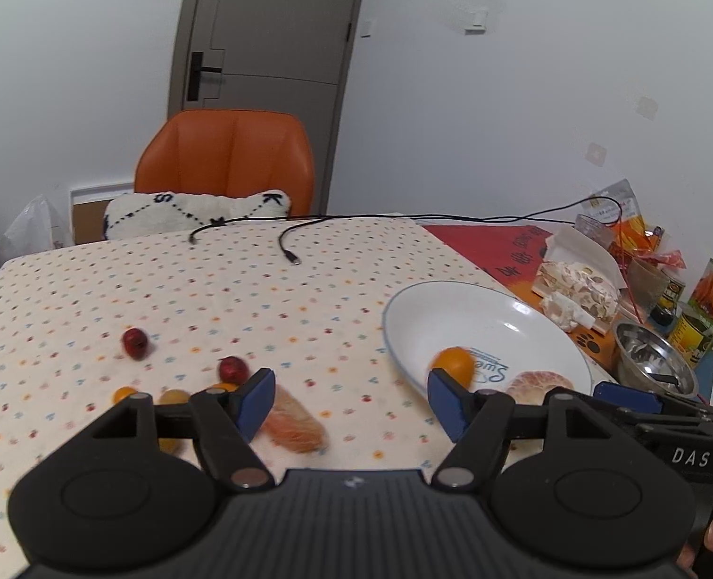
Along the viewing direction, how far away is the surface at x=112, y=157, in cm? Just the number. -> 123.6
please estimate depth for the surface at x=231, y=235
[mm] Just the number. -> 484
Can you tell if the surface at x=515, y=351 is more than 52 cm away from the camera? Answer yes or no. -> No.
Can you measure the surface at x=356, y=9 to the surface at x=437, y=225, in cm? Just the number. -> 152.3
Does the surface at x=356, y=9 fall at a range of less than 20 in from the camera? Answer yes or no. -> No.
